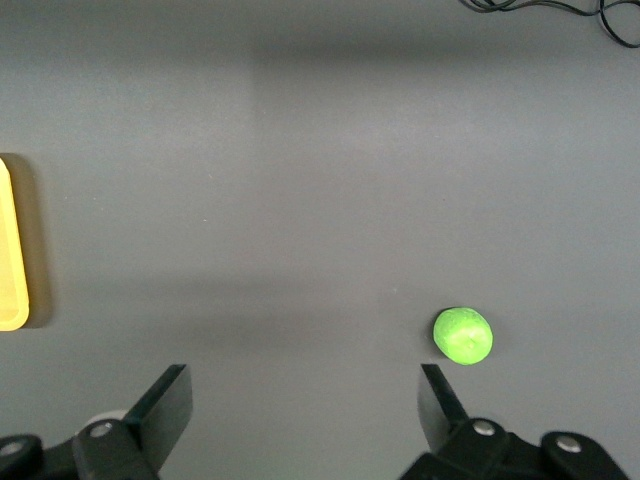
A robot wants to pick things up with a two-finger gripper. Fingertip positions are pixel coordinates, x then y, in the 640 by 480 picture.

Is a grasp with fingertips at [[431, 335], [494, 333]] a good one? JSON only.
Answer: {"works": true}

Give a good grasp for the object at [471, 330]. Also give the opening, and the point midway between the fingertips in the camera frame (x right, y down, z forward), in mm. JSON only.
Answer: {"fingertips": [[436, 354], [489, 315]], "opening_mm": 90, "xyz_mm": [193, 129, 531]}

